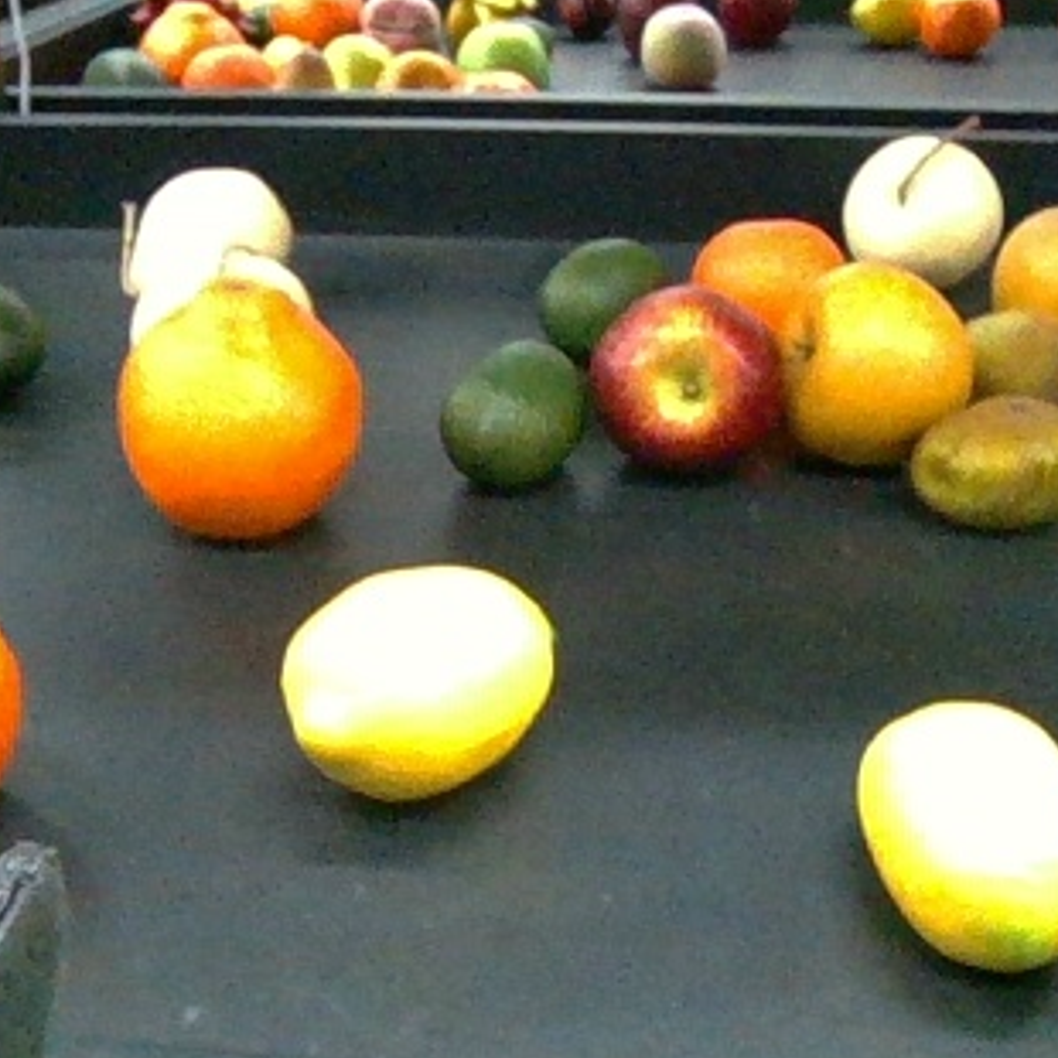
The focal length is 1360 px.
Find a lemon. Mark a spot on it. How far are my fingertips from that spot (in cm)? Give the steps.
Where the fingertips would meet: pixel (602, 899), depth ≈ 10.0 cm
Lemon: pixel (421, 670), depth ≈ 40.4 cm
Ahead = object depth - fingertip depth = 40.4 - 10.0 = 30.4 cm
Right of the fingertips ≈ -3.0 cm
Down from the fingertips ≈ 0.0 cm
Straight-line distance = √(ahead² + right² + down²) = √(30.4² + (-3.0)² + 0.0²) = 30.5 cm
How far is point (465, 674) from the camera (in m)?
0.411
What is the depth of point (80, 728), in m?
0.453
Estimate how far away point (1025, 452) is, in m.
0.560
